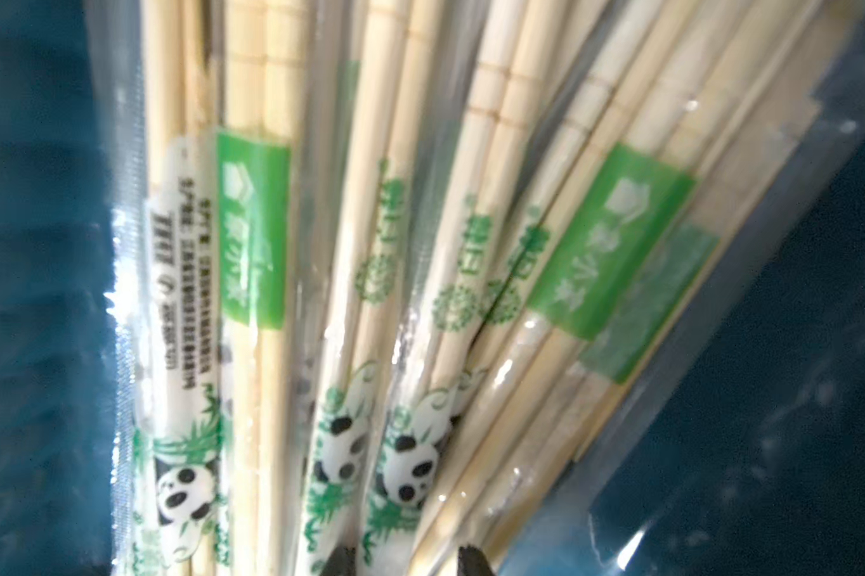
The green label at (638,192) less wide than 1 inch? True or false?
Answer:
true
